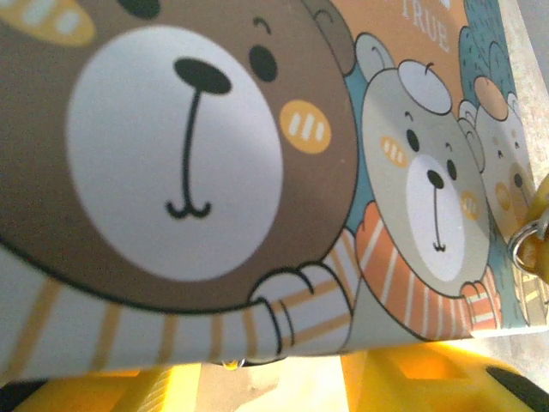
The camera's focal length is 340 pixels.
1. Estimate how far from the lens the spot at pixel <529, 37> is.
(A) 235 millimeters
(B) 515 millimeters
B
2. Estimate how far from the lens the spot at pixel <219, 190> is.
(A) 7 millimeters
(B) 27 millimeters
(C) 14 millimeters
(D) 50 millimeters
D
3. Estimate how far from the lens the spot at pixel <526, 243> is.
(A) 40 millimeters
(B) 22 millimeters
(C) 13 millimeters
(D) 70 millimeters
D
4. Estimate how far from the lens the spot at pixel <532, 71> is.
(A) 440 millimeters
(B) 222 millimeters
A
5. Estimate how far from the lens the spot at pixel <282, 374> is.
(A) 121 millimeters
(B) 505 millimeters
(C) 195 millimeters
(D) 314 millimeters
A
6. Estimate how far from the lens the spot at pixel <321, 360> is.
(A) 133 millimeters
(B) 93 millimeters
A
